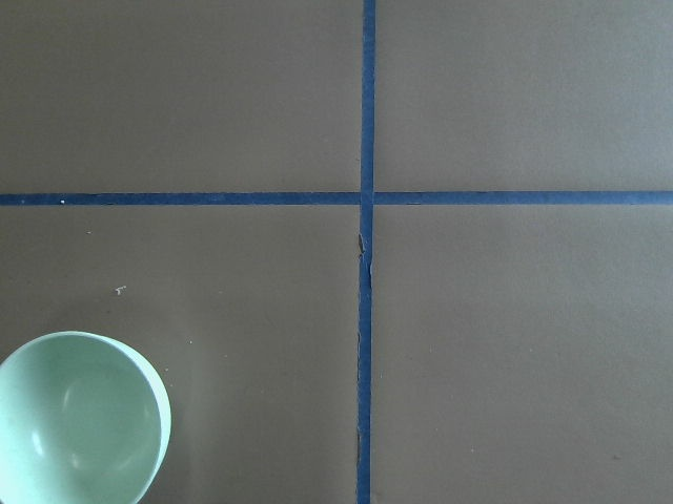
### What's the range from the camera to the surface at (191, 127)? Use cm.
40.1

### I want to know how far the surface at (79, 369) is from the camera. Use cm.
37.8

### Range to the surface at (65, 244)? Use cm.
40.2

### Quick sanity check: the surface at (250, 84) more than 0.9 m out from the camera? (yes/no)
No

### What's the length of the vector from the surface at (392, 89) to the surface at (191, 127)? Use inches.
6.6

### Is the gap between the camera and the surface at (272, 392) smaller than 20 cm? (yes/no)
No

